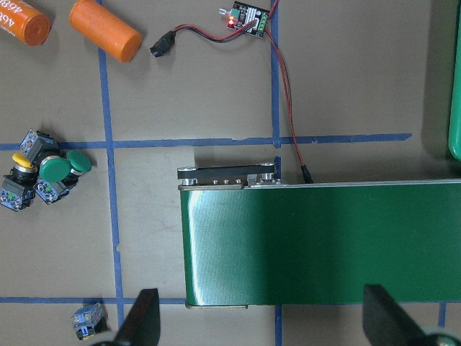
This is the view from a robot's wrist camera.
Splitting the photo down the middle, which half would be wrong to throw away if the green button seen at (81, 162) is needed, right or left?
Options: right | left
left

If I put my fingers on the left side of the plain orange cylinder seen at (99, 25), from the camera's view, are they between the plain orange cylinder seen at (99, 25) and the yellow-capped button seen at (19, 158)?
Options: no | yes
yes

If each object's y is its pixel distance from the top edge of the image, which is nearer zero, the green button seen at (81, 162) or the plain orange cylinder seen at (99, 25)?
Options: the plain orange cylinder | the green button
the plain orange cylinder

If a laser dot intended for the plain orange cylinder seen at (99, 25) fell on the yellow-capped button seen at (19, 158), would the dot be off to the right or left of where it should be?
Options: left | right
left

